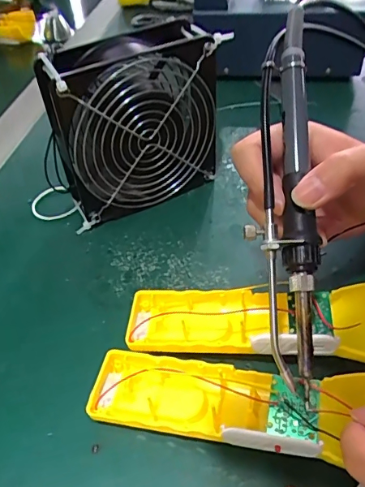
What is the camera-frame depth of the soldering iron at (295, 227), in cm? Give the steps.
Opposite edges: (297, 4), (307, 406)
Actual size across the view ≈ 21.5 cm
Size in pixels = √((307 − 297)² + (406 − 4)²) = 402 px
Focal length ≈ 450 px
Depth = focal length × actual size ÷ size in pixels = 450 × 21.5 ÷ 402 = 24.1 cm
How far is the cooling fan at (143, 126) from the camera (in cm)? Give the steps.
Opposite edges: (135, 29), (134, 213)
Actual size across the view ≈ 14.0 cm
Size in pixels = √((135 − 134)² + (213 − 29)²) = 184 px
Depth = focal length × actual size ÷ size in pixels = 450 × 14.0 ÷ 184 = 34.2 cm
